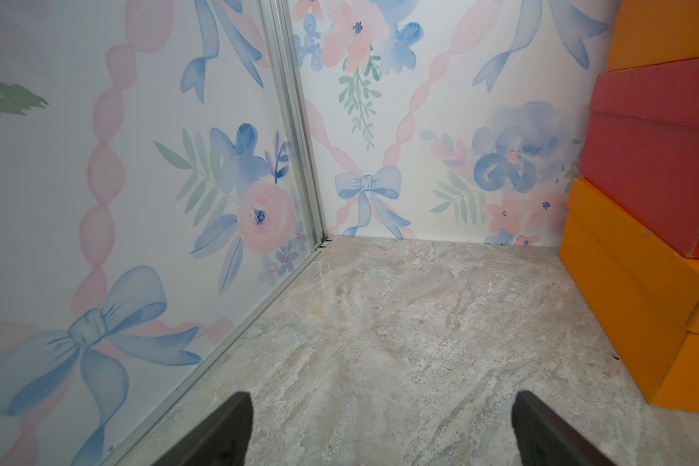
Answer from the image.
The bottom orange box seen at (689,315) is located 229 mm from the end effector's fingertips.
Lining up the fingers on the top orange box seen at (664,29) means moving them 233 mm to the right and 137 mm up.
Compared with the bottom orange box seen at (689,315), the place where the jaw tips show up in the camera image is lower.
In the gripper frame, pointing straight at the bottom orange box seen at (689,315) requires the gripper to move down.
